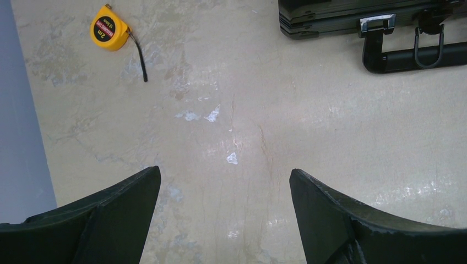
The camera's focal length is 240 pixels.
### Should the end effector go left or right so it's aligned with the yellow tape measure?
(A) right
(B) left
(B) left

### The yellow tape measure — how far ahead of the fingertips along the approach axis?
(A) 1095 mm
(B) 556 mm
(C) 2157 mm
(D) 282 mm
(D) 282 mm

